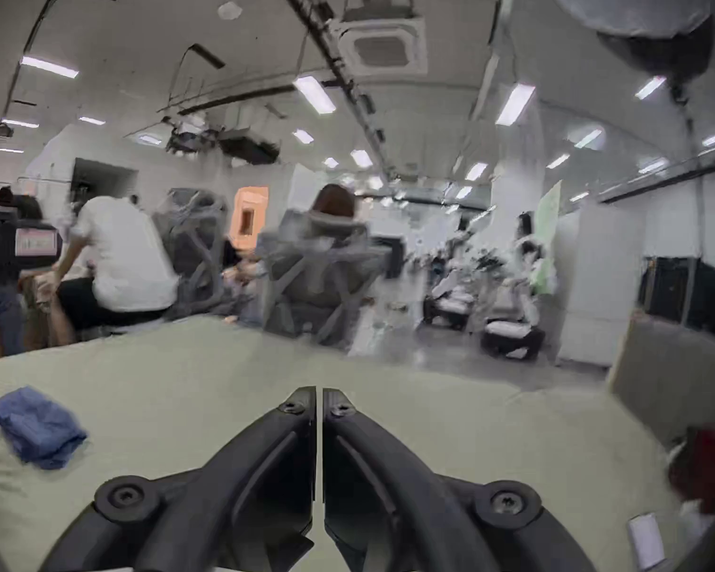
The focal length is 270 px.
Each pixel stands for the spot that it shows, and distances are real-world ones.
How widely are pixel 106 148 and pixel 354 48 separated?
5734mm

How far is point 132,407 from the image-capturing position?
442 mm

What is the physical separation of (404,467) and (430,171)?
315.64 inches

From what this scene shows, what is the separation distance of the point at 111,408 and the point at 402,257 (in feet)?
23.200

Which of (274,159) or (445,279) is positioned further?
(274,159)

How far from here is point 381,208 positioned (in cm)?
729.8

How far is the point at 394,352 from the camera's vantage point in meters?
2.520

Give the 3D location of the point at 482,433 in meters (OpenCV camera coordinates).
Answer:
(0.345, 0.398, 0.617)

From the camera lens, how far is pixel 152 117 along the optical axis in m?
4.432

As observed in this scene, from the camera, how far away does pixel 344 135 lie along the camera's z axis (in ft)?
21.421

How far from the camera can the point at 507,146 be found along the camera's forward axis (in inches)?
188.65

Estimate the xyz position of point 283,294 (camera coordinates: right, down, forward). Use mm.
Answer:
(-311, 39, 1112)

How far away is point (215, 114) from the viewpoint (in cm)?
540.9

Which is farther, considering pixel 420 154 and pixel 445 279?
pixel 420 154

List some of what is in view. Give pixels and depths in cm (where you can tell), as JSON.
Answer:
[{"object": "pale green table cover", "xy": [175, 379], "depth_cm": 62.4}, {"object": "blue shirt", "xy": [37, 427]}, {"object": "white card", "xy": [646, 542]}]

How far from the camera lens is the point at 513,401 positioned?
0.797 metres

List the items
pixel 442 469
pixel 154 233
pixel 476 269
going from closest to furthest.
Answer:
pixel 442 469
pixel 154 233
pixel 476 269

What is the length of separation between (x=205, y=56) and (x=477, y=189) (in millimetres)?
7283
